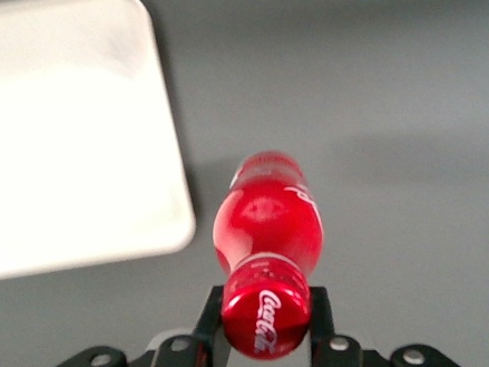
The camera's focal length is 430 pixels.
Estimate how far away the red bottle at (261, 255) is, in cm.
17.5
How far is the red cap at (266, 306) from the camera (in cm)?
12.7
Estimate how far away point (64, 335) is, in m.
0.480
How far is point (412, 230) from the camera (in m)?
0.469
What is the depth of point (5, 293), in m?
0.464
